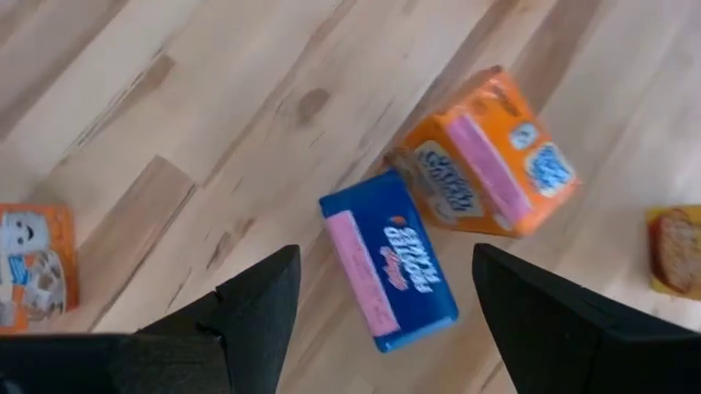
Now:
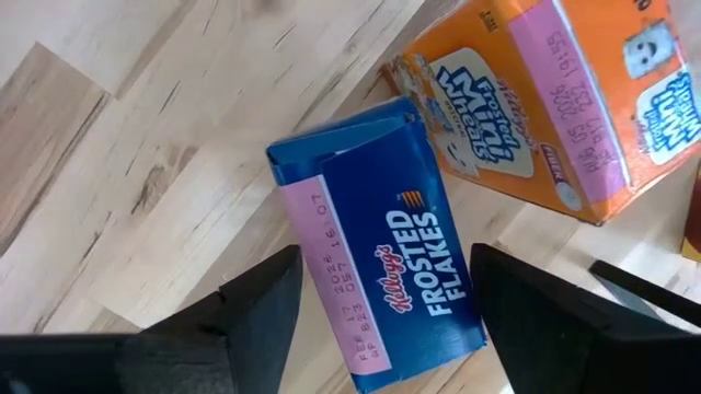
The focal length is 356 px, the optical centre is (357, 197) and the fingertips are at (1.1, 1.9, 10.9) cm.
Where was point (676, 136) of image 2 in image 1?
[554, 180]
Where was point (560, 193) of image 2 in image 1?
[498, 221]
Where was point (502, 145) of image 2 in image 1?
[464, 197]
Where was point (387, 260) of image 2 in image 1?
[388, 256]
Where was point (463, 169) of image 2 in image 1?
[447, 220]
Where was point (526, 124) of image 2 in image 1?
[470, 181]
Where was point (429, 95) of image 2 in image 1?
[417, 171]
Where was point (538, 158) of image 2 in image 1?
[483, 201]
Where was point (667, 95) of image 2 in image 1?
[542, 159]
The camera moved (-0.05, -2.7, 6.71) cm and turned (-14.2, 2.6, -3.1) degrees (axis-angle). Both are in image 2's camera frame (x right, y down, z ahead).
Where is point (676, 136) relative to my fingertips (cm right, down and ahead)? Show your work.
In image 1: (554, 180)
Lens distortion: small
Without the rotation = (554, 180) rotated by (14.2, -2.6, 3.1) degrees = (544, 101)
Shift in x = 544 - 676 = -132 px
Pixels from centre = 544 - 357 = 187 px
Depth = (focal length * move right - pixels from centre * move ahead) / shift = (356 * (-0.05) - 187 * 6.71) / (-132) = (-17.8 - 1254.77) / (-132) = -1272.57 / (-132) = 9.6 cm
Right of the camera = (x - centre x) * depth / focal length = (676 - 357) * 9.6 / 356 = 8.6 cm
Down from the camera = (y - centre y) * depth / focal length = (136 - 197) * 9.6 / 356 = -1.6 cm
Offset = (right, down, depth) - fingertips = (8.6, -1.6, 9.6) - (1.1, 1.9, 10.9) = (7.5, -3.5, -1.3) cm
Would the fingertips close on that exact spot? no
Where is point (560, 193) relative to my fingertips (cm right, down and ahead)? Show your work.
In image 1: (498, 221)
Lens distortion: small
Without the rotation = (498, 221) rotated by (14.2, -2.6, 3.1) degrees = (482, 140)
Shift in x = 482 - 560 = -78 px
Pixels from centre = 482 - 357 = 125 px
Depth = (focal length * move right - pixels from centre * move ahead) / shift = (356 * (-0.05) - 125 * 6.71) / (-78) = (-17.8 - 838.75) / (-78) = -856.55 / (-78) = 11.0 cm
Right of the camera = (x - centre x) * depth / focal length = (560 - 357) * 11.0 / 356 = 6.3 cm
Down from the camera = (y - centre y) * depth / focal length = (193 - 197) * 11.0 / 356 = -0.1 cm
Offset = (right, down, depth) - fingertips = (6.3, -0.1, 11.0) - (1.1, 1.9, 10.9) = (5.2, -2.0, 0.1) cm
Would the fingertips close on that exact spot? no
